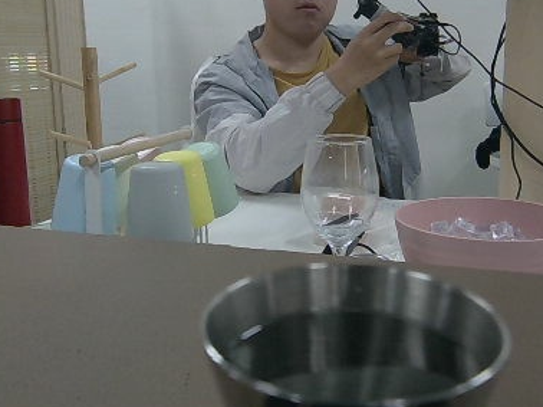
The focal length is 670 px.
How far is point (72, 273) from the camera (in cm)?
54.6
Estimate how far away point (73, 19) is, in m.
2.100
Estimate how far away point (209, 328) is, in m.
0.236
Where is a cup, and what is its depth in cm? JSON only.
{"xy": [356, 371], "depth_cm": 24.0}
